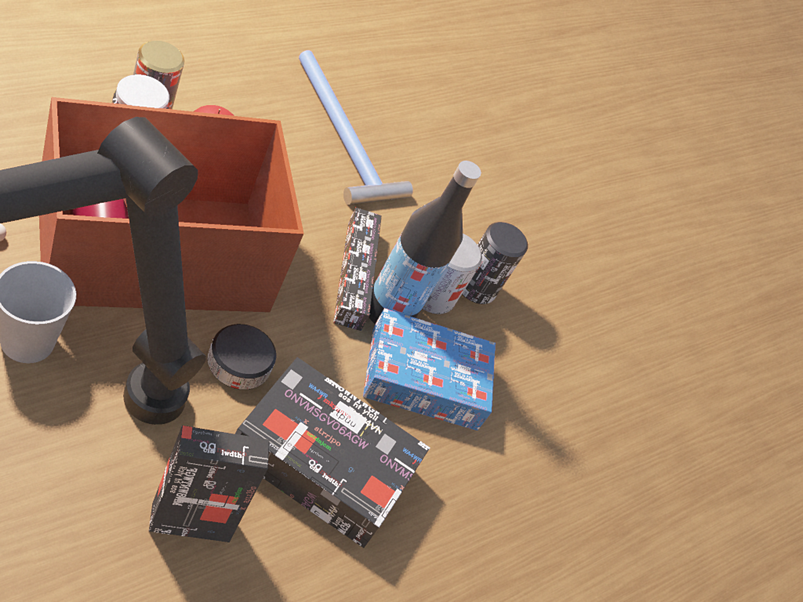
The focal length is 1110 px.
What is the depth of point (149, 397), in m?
1.344
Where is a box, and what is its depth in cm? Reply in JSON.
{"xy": [357, 270], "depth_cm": 158.1}
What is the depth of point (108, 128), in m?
1.453
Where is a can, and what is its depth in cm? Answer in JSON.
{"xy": [495, 261], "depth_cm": 159.9}
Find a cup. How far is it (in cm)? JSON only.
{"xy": [33, 302], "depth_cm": 136.6}
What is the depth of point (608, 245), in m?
1.861
